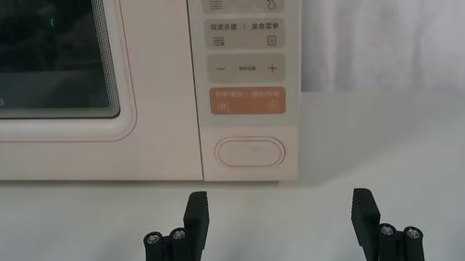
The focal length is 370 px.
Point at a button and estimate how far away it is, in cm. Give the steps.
Location: (236, 152)
Edges: (215, 152), (284, 152)
Apparent size = 284 - 215 = 69 px
Real size ~ 5.6 cm
Depth = focal length * real size / apparent size = 370 * 5.6 / 69 = 30.0 cm
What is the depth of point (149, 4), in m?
0.258
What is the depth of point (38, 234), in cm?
27.2
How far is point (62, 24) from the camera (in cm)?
27.0
